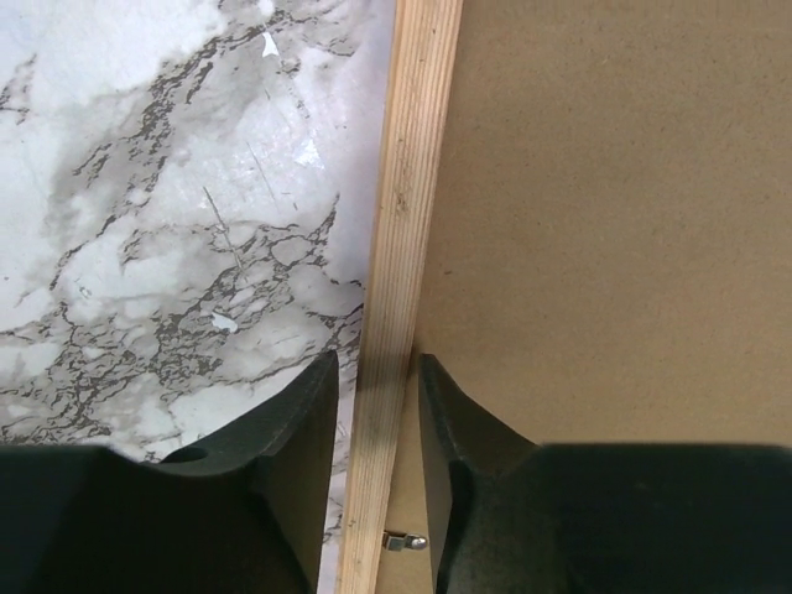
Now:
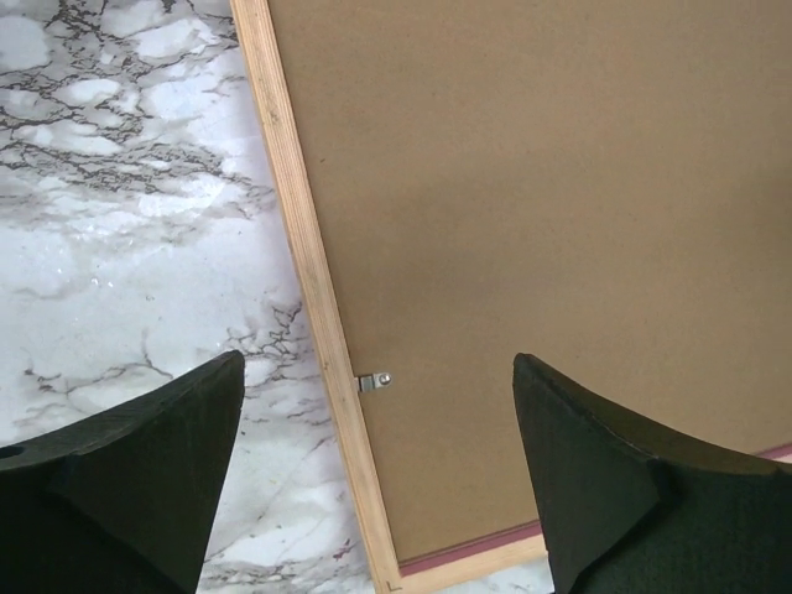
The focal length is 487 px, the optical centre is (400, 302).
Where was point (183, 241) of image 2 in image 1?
out of view
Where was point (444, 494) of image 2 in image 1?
out of view
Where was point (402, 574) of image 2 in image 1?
out of view
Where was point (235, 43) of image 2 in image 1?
hidden
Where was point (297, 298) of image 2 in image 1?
out of view
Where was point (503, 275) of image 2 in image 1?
out of view
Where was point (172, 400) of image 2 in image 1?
on the gripper
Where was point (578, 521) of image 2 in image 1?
on the gripper
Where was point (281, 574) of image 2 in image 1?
out of view
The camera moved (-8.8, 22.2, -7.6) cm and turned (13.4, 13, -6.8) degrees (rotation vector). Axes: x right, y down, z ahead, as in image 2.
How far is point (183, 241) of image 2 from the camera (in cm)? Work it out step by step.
Match in image 1: out of view, so can't triangulate
Estimated depth ≈ 22.9 cm
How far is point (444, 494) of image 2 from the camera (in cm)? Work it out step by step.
Match in image 1: out of view, so can't triangulate
Estimated depth ≈ 26.7 cm
